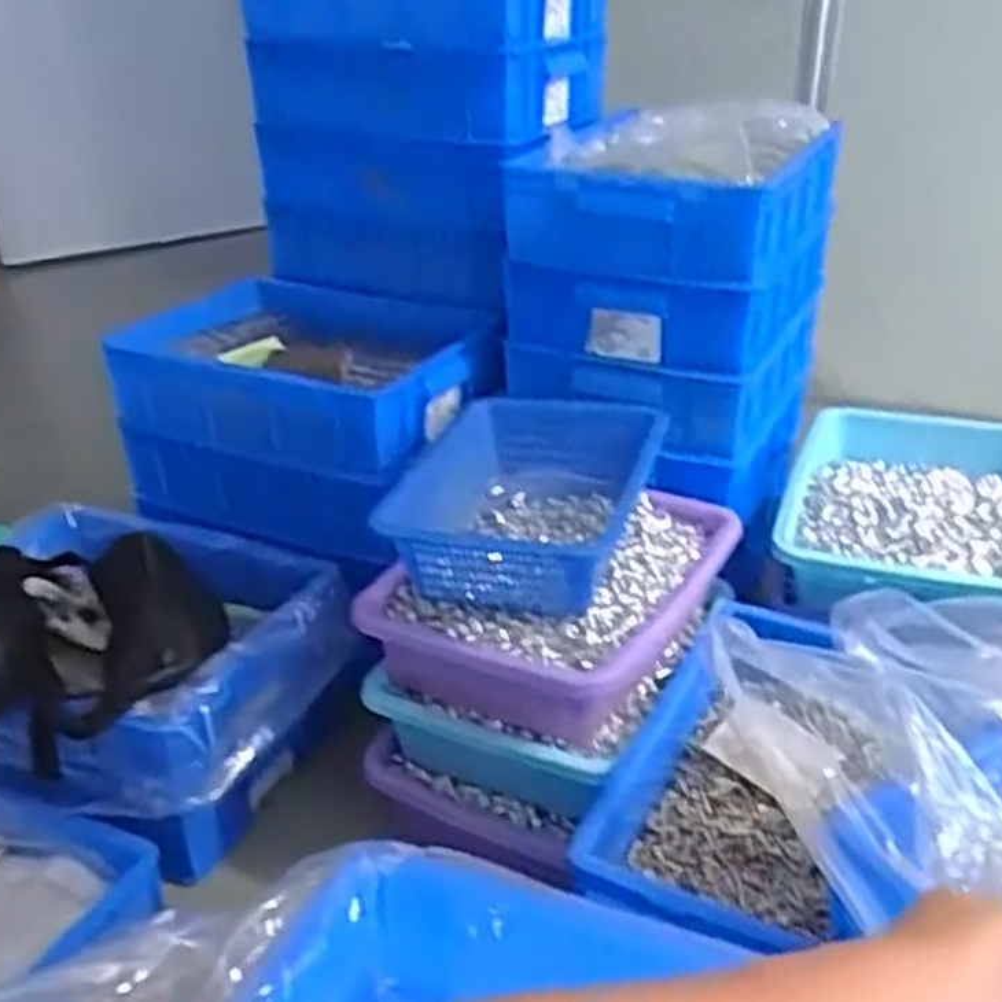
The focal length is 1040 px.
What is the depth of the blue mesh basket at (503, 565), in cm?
105.4
